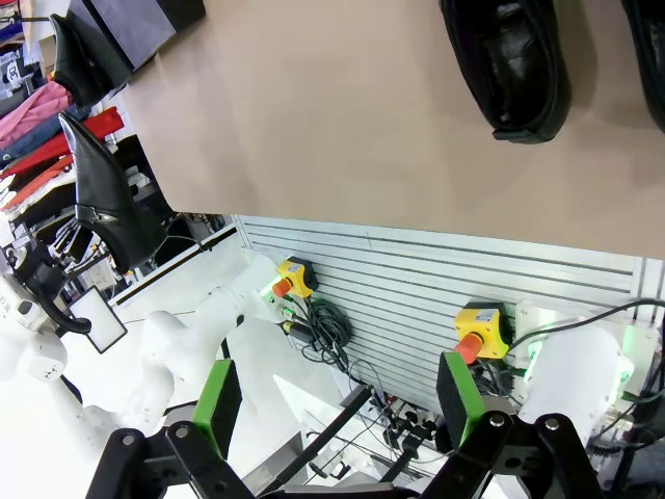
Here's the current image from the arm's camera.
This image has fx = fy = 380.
### Is the spot at (410, 283) in front of the spot at (546, 335), as seen from the camera? Write 1 for yes and 0 for no.
0

### The spot at (505, 153) is how far from the camera? A rough figure will do.
32 centimeters

### Is it the spot at (87, 173) or the spot at (143, 165) that's farther from the camera?
the spot at (143, 165)

### Estimate how far from the lens the spot at (117, 175) is. A rough figure will do.
47 centimeters

### Give the depth of the spot at (271, 192) relative to the camera. A rough figure will do.
61 centimeters

### What's the 3D distance the spot at (505, 153) to the spot at (143, 165)? A rough figure will do.
202 centimeters

### what is distance between the spot at (87, 173) and the spot at (271, 192)
A rough figure will do.
30 centimeters

### Taking depth into account, what's the distance between the spot at (117, 175) and the spot at (546, 335)? A rough figure will do.
68 centimeters

